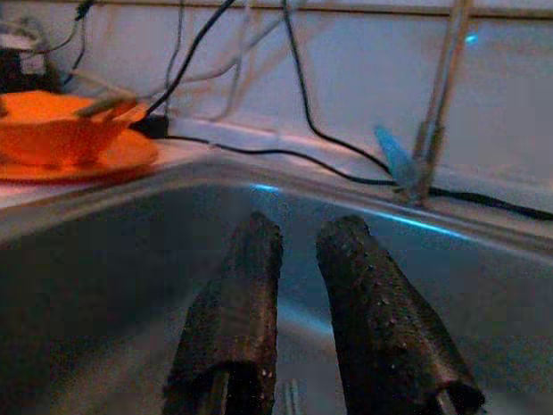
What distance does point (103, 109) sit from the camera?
31.6 cm

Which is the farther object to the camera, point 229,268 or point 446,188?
point 446,188

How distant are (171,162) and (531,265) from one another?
39.6 cm

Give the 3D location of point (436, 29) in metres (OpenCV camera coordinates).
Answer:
(0.172, -0.191, 0.377)

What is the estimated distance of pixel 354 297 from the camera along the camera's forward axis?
7.2 centimetres

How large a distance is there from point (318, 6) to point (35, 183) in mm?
361

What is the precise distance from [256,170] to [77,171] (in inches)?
7.90

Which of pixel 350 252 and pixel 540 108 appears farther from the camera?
pixel 540 108

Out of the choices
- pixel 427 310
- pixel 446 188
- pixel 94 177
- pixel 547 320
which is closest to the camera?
pixel 427 310

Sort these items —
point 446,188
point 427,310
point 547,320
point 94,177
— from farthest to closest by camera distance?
point 446,188, point 94,177, point 547,320, point 427,310

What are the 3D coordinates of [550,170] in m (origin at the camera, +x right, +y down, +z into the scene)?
(0.294, -0.039, 0.377)

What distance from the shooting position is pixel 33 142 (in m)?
0.340

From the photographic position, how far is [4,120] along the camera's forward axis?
314 mm

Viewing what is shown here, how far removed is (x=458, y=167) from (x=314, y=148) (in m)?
0.179

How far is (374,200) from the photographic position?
0.396 meters

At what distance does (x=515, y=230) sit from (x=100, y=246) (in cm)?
39.5

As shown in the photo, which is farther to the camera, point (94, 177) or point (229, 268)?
point (94, 177)

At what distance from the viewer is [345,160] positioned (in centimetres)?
46.0

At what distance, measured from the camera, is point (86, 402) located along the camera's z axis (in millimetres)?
316

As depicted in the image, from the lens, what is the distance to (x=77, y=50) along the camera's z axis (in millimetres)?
644

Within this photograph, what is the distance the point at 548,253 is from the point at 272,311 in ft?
1.139

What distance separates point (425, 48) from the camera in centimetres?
38.6

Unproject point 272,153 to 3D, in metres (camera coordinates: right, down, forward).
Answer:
(-0.007, -0.076, 0.509)
